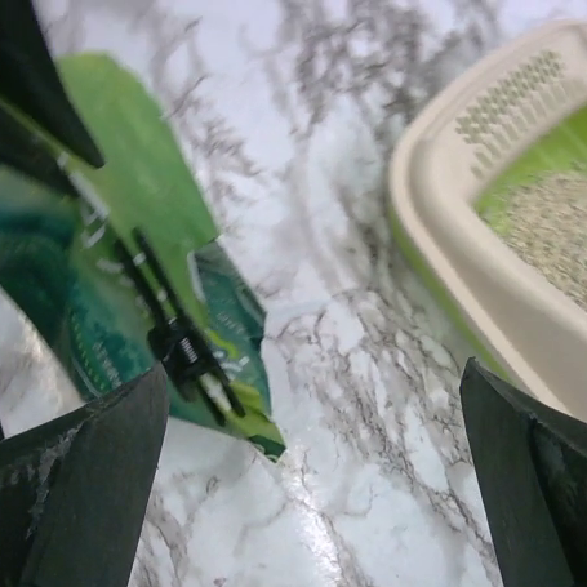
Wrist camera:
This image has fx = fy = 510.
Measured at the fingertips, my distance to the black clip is 0.100 m.
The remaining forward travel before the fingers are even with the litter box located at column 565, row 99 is 0.316 m.
